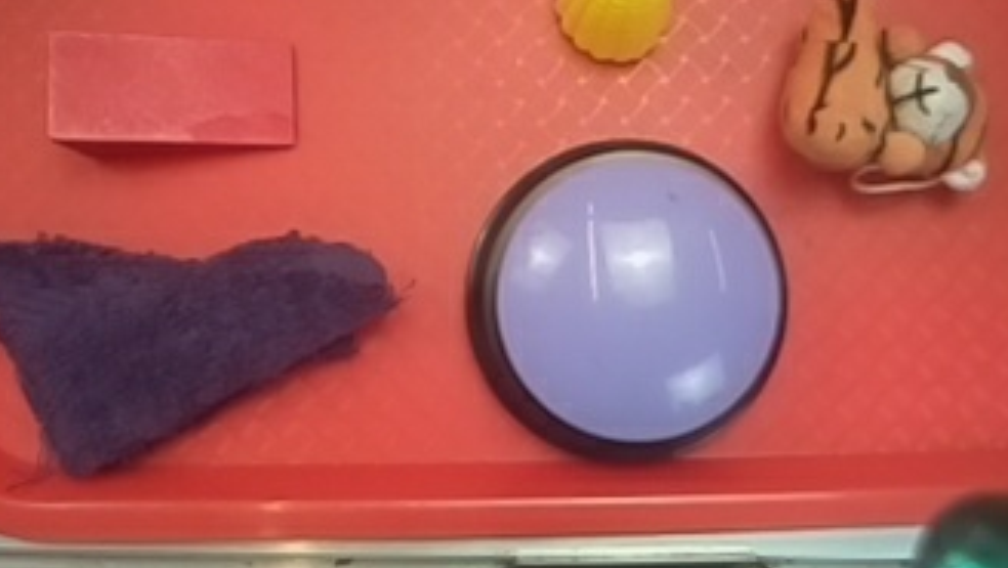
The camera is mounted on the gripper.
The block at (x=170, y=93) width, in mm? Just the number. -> 30
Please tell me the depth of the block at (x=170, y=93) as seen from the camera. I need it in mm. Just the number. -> 272
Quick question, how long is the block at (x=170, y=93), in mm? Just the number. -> 64
